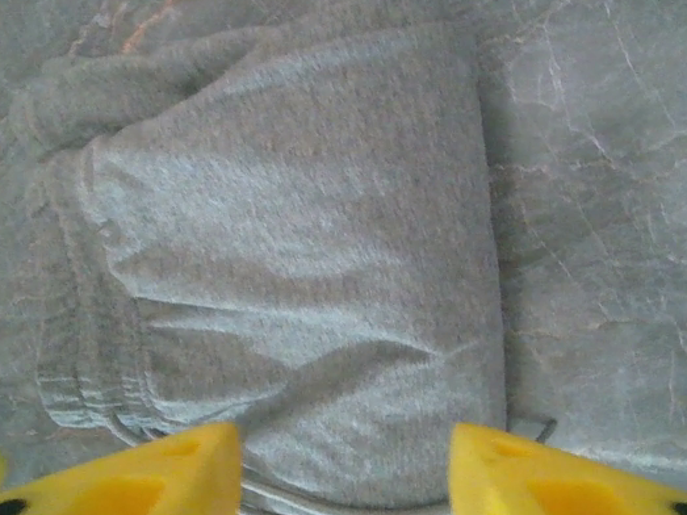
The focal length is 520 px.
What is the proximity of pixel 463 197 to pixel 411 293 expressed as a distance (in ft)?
0.124

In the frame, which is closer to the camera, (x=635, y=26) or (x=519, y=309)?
(x=635, y=26)

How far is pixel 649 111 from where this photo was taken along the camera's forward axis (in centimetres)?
18.3

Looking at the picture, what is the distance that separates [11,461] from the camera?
0.412 m

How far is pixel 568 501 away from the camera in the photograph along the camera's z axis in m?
0.071

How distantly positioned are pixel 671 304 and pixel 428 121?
0.380 feet

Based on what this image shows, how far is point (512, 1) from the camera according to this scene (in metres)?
0.196

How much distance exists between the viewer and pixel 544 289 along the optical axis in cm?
21.0

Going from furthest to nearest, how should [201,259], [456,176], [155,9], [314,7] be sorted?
[155,9]
[314,7]
[201,259]
[456,176]

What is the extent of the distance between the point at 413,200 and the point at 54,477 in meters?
0.132

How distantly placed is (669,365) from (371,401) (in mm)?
116

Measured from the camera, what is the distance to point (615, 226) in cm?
19.5

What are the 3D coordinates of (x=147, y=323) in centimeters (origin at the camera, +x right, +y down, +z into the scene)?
(-9.1, 3.1, 23.8)

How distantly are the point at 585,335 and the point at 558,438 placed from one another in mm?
48

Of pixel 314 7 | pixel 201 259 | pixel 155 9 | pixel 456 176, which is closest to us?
pixel 456 176

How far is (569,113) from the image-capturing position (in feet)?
0.638

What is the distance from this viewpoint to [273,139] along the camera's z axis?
0.178 metres

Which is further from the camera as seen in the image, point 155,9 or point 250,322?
point 155,9

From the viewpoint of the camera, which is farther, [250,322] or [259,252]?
[250,322]

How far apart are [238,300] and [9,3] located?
0.266 meters

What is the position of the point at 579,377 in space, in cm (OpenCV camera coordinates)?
(9.8, 5.0, 21.1)

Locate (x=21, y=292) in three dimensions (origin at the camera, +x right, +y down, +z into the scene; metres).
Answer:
(-0.230, 0.025, 0.364)

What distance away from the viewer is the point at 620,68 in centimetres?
18.5
